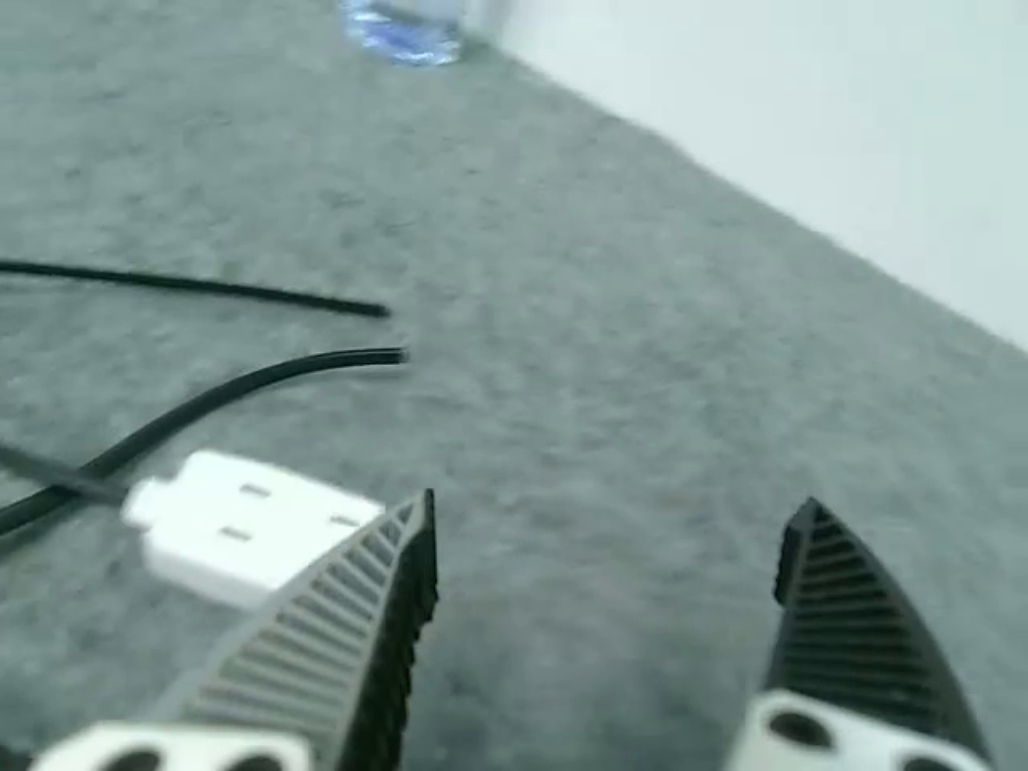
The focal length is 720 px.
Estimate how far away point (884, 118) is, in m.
0.37
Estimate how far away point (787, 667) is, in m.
0.09
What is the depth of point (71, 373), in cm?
19.6
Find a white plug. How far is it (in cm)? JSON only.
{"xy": [230, 529], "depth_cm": 16.4}
